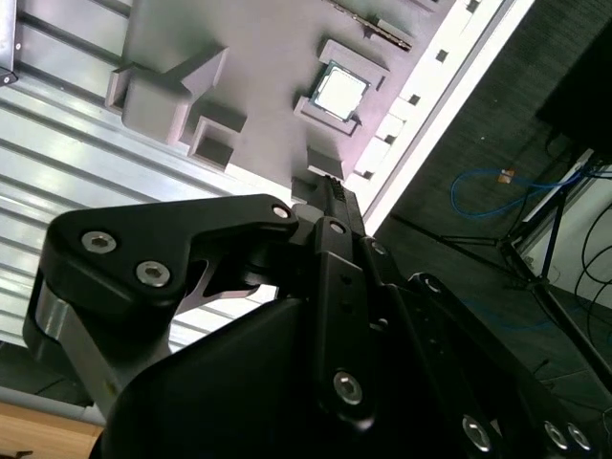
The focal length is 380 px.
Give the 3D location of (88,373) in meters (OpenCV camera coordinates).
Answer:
(-0.043, 0.029, 0.074)

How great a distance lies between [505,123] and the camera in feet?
3.981

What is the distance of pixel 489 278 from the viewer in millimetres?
1552

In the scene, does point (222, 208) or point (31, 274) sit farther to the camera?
point (31, 274)

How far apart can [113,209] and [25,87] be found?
333 millimetres

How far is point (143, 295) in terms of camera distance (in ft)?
0.234

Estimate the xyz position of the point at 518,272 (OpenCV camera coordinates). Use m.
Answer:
(0.674, 0.144, 1.184)

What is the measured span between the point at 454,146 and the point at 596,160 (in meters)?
0.390

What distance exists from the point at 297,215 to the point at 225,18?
0.752 feet

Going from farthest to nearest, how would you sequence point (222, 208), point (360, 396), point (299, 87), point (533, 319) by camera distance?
1. point (533, 319)
2. point (299, 87)
3. point (222, 208)
4. point (360, 396)

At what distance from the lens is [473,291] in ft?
5.218

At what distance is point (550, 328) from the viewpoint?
1.719m

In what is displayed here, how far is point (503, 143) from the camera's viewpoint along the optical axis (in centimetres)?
125.2

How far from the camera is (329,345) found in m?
0.073

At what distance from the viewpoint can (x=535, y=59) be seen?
1106 mm

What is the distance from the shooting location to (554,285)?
55.05 inches

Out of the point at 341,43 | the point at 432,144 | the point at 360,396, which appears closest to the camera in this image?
the point at 360,396

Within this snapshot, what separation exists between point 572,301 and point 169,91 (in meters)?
1.714

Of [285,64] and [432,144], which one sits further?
[432,144]

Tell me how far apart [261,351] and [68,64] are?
34.7 cm

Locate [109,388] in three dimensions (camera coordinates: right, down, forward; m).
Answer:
(-0.036, 0.030, 0.069)

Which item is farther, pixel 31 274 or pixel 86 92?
pixel 31 274

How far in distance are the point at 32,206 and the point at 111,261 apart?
15.77 inches
